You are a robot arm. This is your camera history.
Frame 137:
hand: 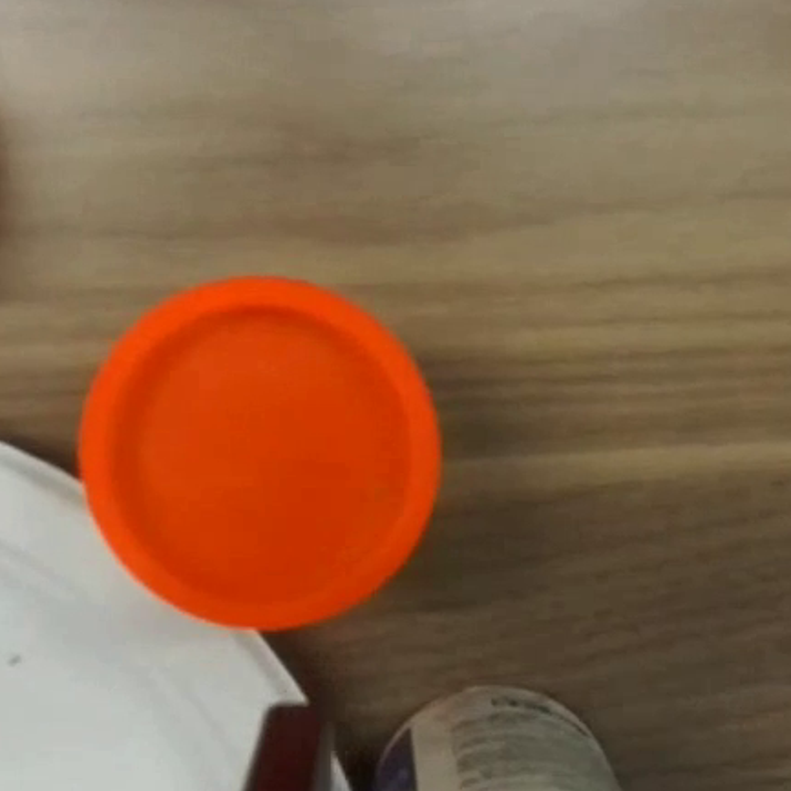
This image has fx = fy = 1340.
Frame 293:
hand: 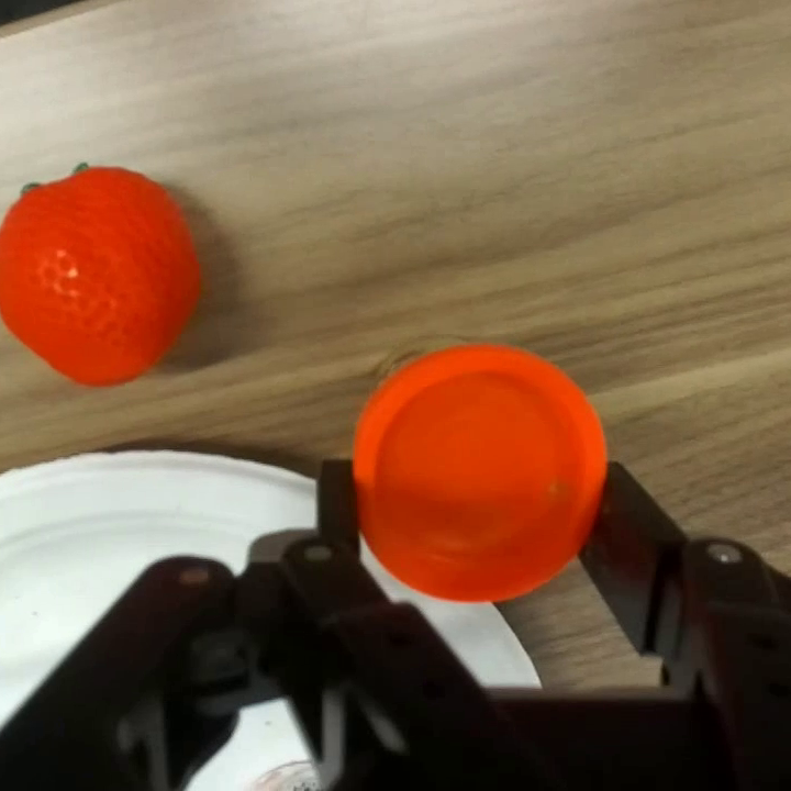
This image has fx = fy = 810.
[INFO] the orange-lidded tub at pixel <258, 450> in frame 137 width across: 5.0cm.
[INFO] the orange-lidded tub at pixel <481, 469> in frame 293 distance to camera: 15.9cm.
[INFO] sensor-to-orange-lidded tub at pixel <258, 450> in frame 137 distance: 19.2cm.
